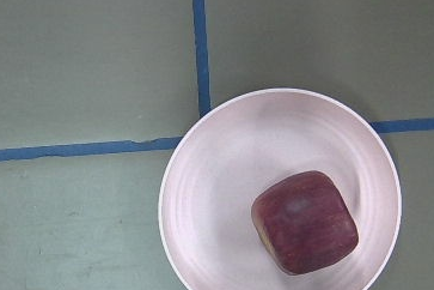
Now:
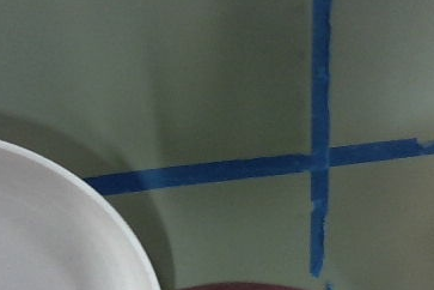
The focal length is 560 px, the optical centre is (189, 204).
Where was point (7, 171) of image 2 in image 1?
[322, 115]
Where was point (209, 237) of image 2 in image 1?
[422, 163]
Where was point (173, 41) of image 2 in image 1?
[409, 50]
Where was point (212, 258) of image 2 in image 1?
[423, 176]
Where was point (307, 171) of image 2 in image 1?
out of view
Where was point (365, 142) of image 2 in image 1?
out of view
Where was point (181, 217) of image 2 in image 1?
[406, 149]
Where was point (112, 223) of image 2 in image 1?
[377, 142]
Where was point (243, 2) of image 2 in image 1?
out of view
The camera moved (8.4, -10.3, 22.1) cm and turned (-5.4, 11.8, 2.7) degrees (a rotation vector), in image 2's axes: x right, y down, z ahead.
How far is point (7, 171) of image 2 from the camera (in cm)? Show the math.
In image 1: (322, 115)
Lens distortion: small
Corrected for the turn = (322, 115) rotated by (5.4, -11.8, -2.7) degrees = (200, 59)
Shift in x = 200 - 7 = 193 px
Pixels from centre = 200 - 189 = 11 px
Depth = (focal length × move right - pixels from centre × move ahead) / shift = (560 × 8.4 - 11 × 22.1) / 193 = (4704 - 243.1) / 193 = 4460.9 / 193 = 23.1 cm
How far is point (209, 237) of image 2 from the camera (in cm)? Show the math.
In image 1: (422, 163)
Lens distortion: small
Corrected for the turn = (422, 163) rotated by (5.4, -11.8, -2.7) degrees = (294, 106)
Shift in y = 106 - 237 = -131 px
Pixels from centre = 106 - 204 = -98 px
Depth = (focal length × move down - pixels from centre × move ahead) / shift = (560 × (-10.3) - (-98) × 22.1) / (-131) = (-5768 - (-2165.8)) / (-131) = -3602.2 / (-131) = 27.5 cm
